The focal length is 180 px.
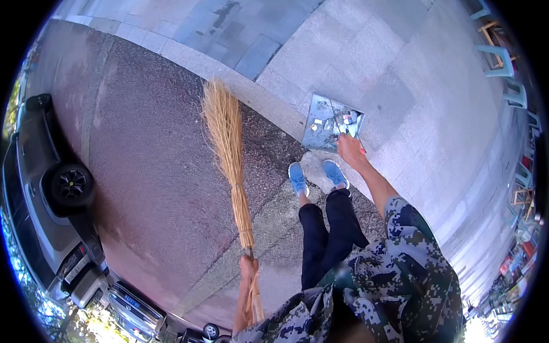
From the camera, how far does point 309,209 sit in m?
0.839

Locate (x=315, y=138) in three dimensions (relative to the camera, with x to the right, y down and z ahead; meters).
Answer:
(0.254, -0.203, 1.087)

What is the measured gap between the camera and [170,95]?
1043mm

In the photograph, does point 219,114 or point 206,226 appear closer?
point 219,114

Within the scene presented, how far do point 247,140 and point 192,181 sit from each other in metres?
0.555

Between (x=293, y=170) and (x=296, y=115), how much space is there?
35.0cm

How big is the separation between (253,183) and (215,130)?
54.5 cm

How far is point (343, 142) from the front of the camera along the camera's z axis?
53.1cm

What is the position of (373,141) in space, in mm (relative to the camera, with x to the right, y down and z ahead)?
(649, -199, 1041)

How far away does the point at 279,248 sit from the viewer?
1.431 metres

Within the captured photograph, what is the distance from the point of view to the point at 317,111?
1.017 meters

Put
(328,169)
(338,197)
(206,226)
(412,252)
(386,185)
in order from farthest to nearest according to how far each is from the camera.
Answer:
1. (206,226)
2. (328,169)
3. (338,197)
4. (386,185)
5. (412,252)

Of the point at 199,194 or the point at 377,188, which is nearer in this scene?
the point at 377,188

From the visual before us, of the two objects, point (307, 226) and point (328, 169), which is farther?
point (328, 169)

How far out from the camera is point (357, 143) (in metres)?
0.521

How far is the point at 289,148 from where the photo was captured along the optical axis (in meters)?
1.134

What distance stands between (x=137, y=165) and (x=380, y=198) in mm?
1770

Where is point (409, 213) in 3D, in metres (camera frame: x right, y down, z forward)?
(0.269, 0.081, 0.275)

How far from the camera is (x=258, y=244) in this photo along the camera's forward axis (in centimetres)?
144.8

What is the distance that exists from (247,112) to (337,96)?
55.4 centimetres

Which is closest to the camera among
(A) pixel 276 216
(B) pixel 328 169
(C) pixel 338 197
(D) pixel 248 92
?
(C) pixel 338 197

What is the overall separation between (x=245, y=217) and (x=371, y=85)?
1031 millimetres

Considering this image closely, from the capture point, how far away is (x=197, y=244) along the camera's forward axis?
1543 millimetres
